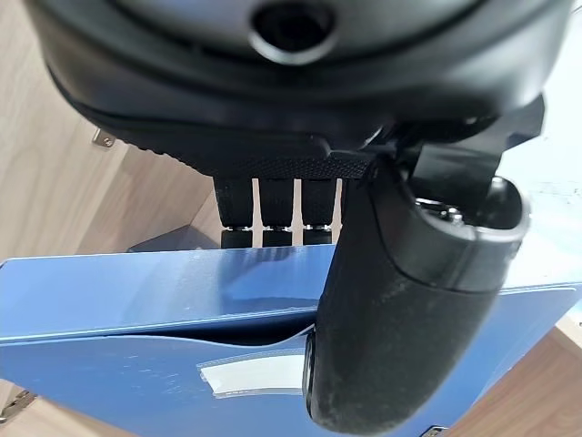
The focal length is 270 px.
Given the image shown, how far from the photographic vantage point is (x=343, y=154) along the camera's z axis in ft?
0.269

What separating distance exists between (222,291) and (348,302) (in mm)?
48

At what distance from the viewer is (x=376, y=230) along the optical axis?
6.0 centimetres

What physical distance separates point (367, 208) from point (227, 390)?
103 millimetres

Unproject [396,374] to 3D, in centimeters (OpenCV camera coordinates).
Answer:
(2.5, 3.9, 7.3)

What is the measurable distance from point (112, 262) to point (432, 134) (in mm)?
116

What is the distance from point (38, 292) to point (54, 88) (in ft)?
0.813

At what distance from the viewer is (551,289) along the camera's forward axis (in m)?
0.114

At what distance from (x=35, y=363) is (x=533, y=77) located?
0.536ft

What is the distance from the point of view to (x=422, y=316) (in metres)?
0.062

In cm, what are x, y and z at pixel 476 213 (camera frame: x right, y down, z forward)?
(3.8, -0.4, 6.1)

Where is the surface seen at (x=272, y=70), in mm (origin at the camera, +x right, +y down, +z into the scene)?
(-5, -26, 45)

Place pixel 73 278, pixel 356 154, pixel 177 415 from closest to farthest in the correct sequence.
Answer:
pixel 356 154 < pixel 73 278 < pixel 177 415

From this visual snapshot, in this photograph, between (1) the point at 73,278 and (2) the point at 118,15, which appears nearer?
(2) the point at 118,15

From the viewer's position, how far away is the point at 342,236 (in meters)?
0.072

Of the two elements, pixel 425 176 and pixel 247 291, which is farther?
pixel 247 291

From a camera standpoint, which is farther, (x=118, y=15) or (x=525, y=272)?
(x=525, y=272)

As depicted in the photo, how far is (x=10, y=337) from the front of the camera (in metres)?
0.090

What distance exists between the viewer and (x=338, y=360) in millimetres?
77

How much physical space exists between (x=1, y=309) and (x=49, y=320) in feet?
0.070

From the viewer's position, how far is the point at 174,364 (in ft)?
0.332

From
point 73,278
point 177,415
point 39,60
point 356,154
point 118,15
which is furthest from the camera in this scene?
point 39,60

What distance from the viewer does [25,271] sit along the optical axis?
106 millimetres
